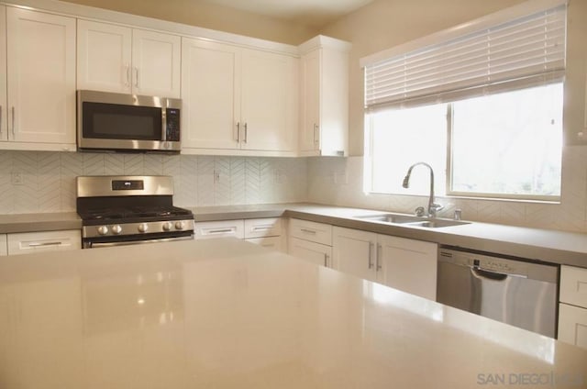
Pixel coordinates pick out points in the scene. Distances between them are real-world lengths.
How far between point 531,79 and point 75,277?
2.54 meters

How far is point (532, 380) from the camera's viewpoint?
59 cm

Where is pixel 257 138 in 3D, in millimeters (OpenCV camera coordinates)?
(-321, -491, 3701)

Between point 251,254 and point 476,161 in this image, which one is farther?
point 476,161

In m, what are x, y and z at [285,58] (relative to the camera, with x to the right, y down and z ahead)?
(-0.07, -1.25, 3.83)

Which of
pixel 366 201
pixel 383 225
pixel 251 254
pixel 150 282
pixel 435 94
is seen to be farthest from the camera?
pixel 366 201

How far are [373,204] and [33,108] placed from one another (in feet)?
8.63

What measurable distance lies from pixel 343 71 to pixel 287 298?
315cm

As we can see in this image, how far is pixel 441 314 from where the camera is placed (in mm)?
877

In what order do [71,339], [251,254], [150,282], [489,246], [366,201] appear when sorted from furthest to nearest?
1. [366,201]
2. [489,246]
3. [251,254]
4. [150,282]
5. [71,339]

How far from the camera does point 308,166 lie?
14.5 feet

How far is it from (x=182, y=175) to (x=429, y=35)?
7.49 feet

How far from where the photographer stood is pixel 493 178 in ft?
9.07

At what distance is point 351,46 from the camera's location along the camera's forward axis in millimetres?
3768

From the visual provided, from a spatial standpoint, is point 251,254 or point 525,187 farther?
point 525,187

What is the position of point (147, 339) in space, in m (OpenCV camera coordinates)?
(-0.26, 0.25, 0.73)

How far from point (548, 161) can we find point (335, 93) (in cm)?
184

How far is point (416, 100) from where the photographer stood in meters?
3.17

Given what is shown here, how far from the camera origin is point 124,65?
3.09 meters

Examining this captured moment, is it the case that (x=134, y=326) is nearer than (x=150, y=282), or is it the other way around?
(x=134, y=326)

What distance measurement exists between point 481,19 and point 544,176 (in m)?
1.06

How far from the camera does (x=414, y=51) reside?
3.16 metres

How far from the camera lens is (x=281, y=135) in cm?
383
